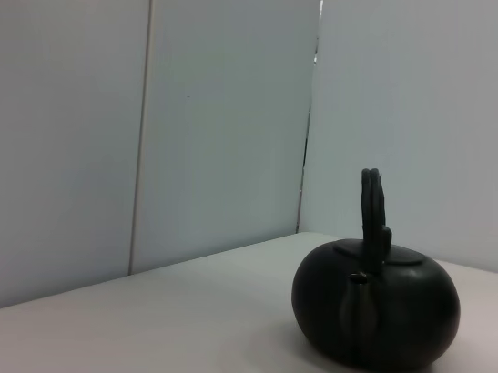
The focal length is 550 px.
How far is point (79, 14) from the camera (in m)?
0.53
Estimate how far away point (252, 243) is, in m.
0.84
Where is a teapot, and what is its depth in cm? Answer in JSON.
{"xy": [377, 315], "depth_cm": 39.7}
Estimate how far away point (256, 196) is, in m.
0.83
